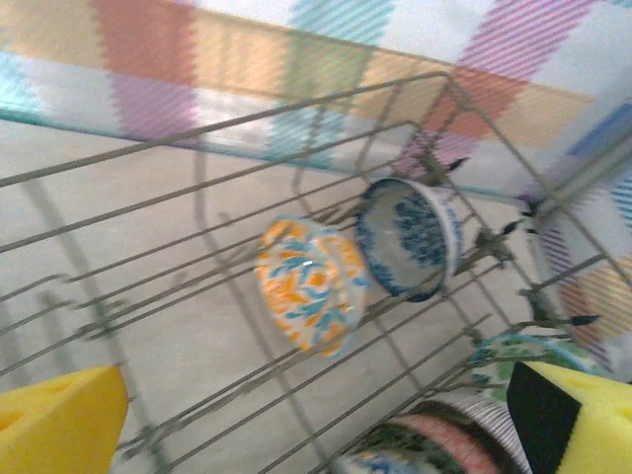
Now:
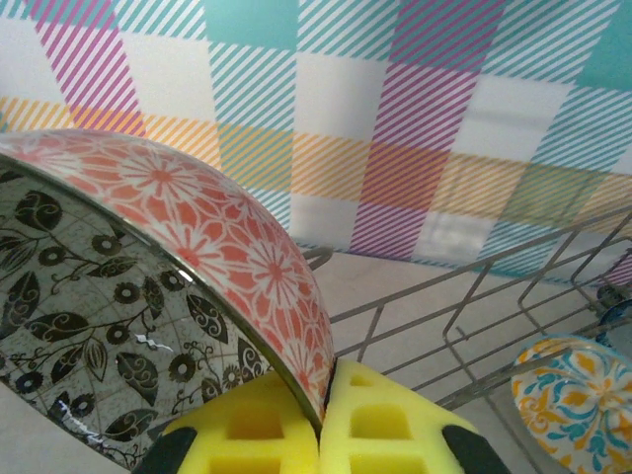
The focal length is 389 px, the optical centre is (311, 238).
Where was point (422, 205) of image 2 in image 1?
[186, 79]
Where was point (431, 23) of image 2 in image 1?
out of view
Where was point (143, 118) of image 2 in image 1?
out of view
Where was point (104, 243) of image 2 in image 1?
out of view
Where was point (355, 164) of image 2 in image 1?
[79, 16]
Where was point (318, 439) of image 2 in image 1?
moved
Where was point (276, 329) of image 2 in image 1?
moved
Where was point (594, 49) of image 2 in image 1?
out of view
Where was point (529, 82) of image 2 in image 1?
out of view
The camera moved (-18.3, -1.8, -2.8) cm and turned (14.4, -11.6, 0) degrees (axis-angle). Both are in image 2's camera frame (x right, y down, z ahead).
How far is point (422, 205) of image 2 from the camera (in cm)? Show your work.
Match in image 1: (186, 79)
Lens distortion: small
Corrected for the turn = (186, 79) rotated by (-14.4, 11.6, 0) degrees = (274, 189)
Parallax in x = 274 - 422 = -148 px
Pixels from centre = 274 - 311 = -37 px
Depth = (focal length * move right - pixels from centre * move ahead) / parallax = (389 * (-18.3) - (-37) * (-2.8)) / (-148) = (-7118.7 - 103.6) / (-148) = -7222.3 / (-148) = 48.8 cm
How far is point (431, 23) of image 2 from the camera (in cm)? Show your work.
Match in image 1: out of view, so can't triangulate
Depth: about 33.8 cm
